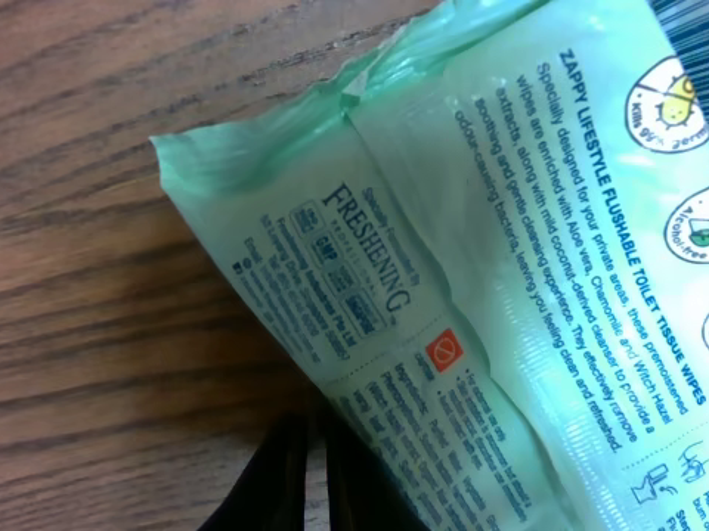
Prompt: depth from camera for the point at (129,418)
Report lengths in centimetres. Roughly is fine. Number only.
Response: 10

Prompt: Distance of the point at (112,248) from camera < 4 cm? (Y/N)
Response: N

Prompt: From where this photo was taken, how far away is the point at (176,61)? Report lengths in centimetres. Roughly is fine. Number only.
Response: 9

